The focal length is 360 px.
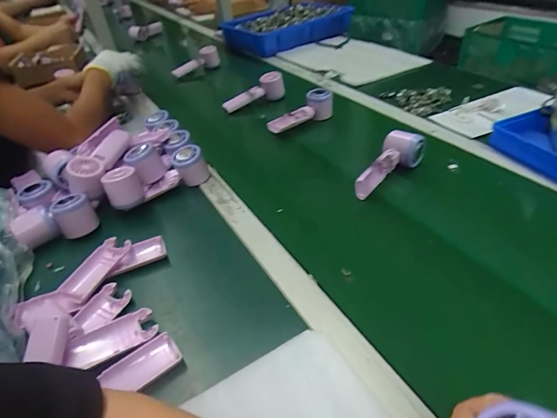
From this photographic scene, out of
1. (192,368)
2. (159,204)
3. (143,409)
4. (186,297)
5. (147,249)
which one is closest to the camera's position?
(143,409)

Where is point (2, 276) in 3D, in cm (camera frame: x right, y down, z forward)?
(-35.0, 8.5, 45.2)

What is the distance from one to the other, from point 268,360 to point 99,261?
290mm

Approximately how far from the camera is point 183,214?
2.011 feet

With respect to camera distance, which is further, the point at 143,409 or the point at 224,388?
the point at 224,388

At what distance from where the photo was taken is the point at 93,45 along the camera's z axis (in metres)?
1.748

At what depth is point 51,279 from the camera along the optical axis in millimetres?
525

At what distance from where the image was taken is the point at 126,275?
0.502 m

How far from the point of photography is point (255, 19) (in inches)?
59.26

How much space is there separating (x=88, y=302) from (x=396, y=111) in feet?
2.323

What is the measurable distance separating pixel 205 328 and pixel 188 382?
0.224 ft

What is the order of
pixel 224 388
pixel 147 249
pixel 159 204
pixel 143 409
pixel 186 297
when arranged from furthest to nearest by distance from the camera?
pixel 159 204, pixel 147 249, pixel 186 297, pixel 224 388, pixel 143 409

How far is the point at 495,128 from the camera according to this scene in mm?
675

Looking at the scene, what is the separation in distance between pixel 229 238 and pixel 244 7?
6.135ft

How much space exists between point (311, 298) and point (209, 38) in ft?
5.682

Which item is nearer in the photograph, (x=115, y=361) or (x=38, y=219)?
(x=115, y=361)

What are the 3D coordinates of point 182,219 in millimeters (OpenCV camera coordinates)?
(-162, 17, 606)

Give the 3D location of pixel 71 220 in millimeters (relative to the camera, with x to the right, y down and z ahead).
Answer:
(-325, 17, 562)

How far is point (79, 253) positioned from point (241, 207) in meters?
0.263

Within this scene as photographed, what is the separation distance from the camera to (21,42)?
1.578 meters

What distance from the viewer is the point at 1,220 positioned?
0.533 metres

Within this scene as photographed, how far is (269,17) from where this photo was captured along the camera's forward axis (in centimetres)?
152.6

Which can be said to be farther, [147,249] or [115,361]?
[147,249]
